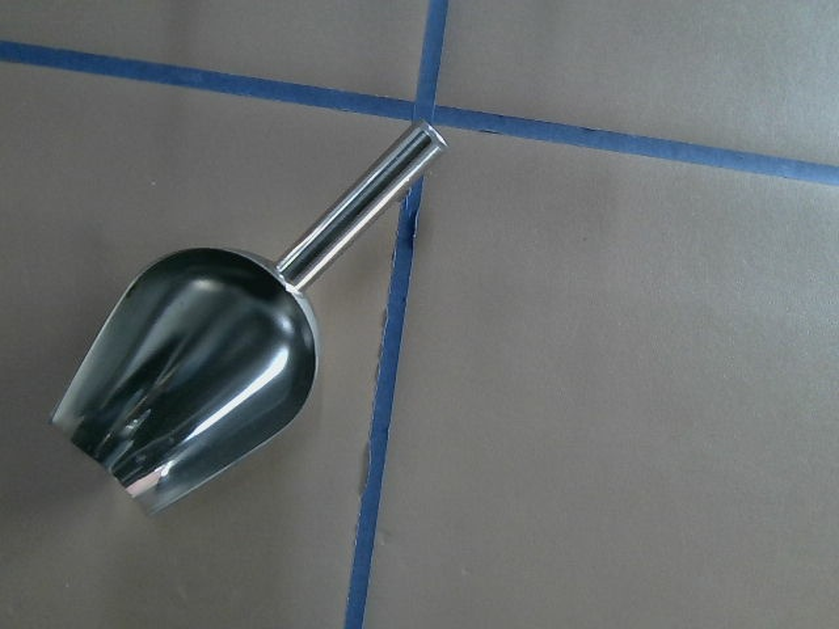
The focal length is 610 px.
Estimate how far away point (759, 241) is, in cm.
33.0
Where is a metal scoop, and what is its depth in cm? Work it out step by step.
Position in the image: (197, 375)
Edge pixels: (106, 468), (417, 123)
Apparent span = √((417 − 106)² + (468 − 123)²) = 464 px
Real span ≈ 23.1 cm
Distance from the camera = focal length × real span ÷ apparent span = 610 × 23.1 ÷ 464 = 30.4 cm
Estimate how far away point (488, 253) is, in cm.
32.3
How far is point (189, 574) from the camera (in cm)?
32.5
